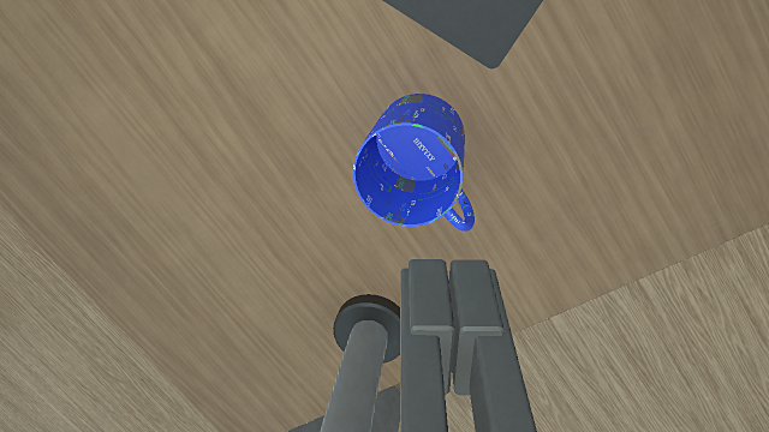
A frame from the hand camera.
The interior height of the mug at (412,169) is 10.4 cm.
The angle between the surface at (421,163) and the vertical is 90°.
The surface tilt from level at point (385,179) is 90°.
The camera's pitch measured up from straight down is 27°.
